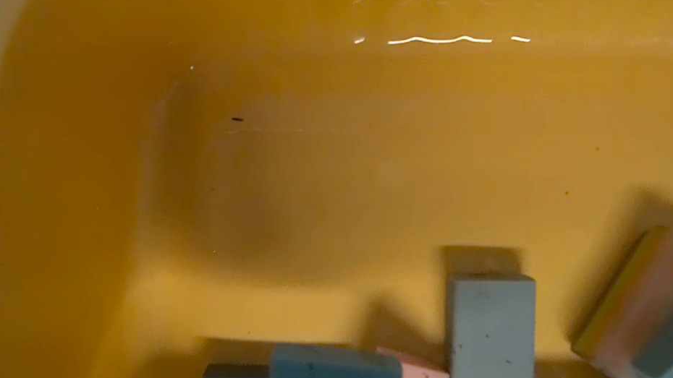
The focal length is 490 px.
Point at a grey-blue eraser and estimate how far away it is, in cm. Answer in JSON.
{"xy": [491, 306], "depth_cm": 14.1}
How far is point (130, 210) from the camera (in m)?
0.148
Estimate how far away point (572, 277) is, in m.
0.151
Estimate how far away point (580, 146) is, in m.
0.151
